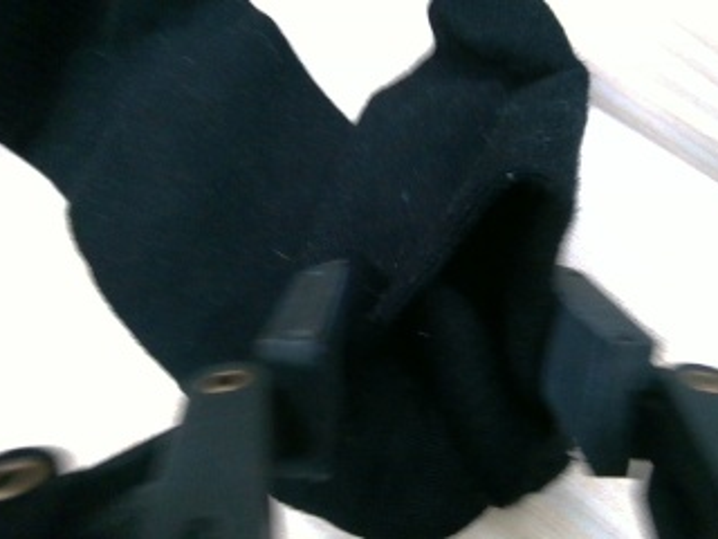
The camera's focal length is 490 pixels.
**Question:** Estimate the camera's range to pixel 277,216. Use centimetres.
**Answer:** 12.6 cm

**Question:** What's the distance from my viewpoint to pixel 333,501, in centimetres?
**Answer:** 10.4 cm

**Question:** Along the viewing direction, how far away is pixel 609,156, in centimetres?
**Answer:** 12.4 cm

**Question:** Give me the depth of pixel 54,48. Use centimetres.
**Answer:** 13.7 cm

